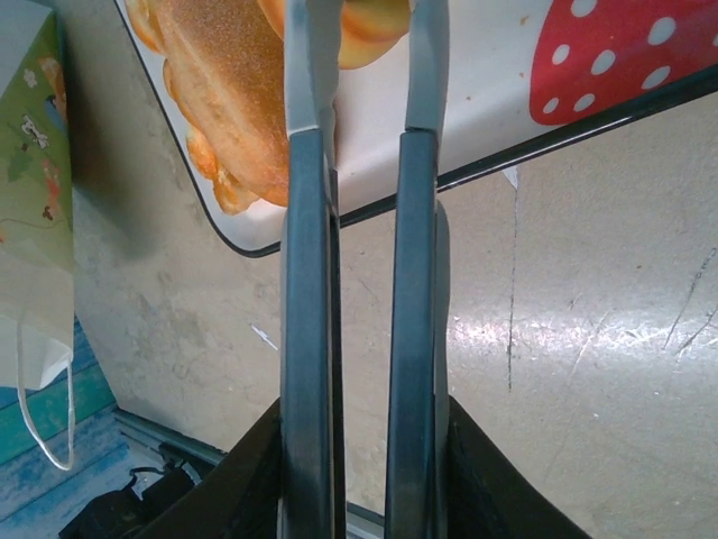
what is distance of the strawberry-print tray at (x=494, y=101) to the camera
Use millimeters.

The depth is 171 millimeters.

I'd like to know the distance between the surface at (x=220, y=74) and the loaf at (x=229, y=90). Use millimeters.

The distance is about 7 millimeters.

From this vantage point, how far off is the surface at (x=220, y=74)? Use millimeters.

That's 188 millimeters.

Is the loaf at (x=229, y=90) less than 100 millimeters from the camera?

No.

